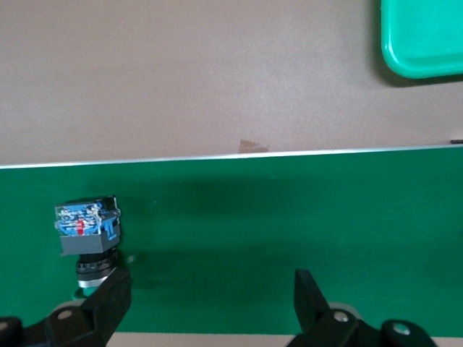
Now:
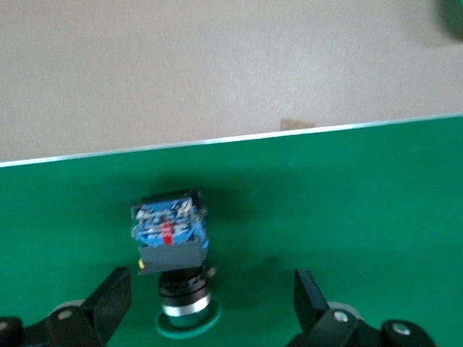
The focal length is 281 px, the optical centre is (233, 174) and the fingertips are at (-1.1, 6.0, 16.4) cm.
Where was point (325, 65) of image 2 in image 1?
[278, 98]
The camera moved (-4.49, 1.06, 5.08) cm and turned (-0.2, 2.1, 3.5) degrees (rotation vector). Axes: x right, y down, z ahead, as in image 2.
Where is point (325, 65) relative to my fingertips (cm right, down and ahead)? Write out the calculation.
Match in image 1: (278, 98)
Lens distortion: small
Corrected for the turn = (278, 98) rotated by (0.2, -2.1, -3.5) degrees = (263, 95)
Shift in x = 263 - 325 = -62 px
Pixels from centre = 263 - 233 = 30 px
Depth = (focal length * move right - pixels from centre * move ahead) / shift = (281 * (-4.49) - 30 * 5.08) / (-62) = (-1261.69 - 152.4) / (-62) = -1414.09 / (-62) = 22.8 cm
Right of the camera = (x - centre x) * depth / focal length = (325 - 233) * 22.8 / 281 = 7.5 cm
Down from the camera = (y - centre y) * depth / focal length = (65 - 174) * 22.8 / 281 = -8.8 cm
From the fingertips = (right, down, depth) - fingertips = (7.5, -8.8, 22.8) - (-1.1, 6.0, 16.4) = (8.6, -14.8, 6.4) cm
Between the fingers? no
